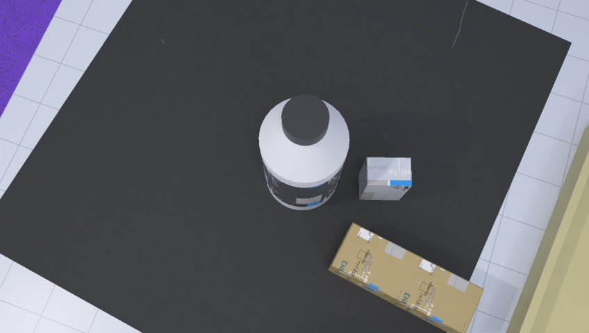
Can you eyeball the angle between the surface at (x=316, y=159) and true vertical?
32 deg

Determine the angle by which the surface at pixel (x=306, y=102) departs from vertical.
90 deg

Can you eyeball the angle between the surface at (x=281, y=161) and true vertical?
32 deg

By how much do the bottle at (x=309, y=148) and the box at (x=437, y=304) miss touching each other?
0.031 m

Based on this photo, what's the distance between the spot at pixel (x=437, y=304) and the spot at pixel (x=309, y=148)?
0.160 m

